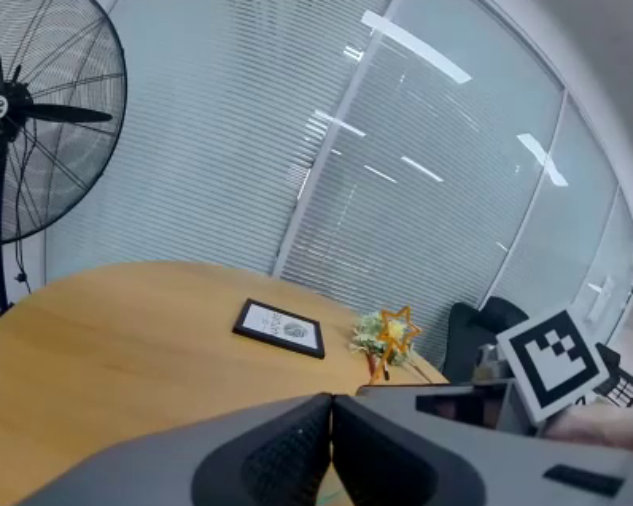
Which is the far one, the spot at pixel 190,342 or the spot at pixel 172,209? spot at pixel 172,209
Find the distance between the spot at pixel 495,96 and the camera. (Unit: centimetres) 88
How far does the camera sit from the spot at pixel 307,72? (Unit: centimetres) 80
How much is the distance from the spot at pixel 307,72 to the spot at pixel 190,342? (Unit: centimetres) 95
